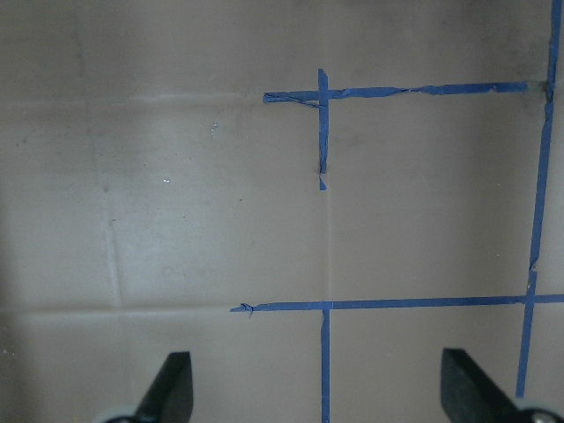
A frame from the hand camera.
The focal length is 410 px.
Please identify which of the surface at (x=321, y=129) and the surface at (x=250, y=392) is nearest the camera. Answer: The surface at (x=321, y=129) is closer to the camera.
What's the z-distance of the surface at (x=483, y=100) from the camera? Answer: That's 43 cm.
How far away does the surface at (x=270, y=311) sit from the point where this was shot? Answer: The depth is 49 cm.
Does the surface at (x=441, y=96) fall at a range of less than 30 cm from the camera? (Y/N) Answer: N
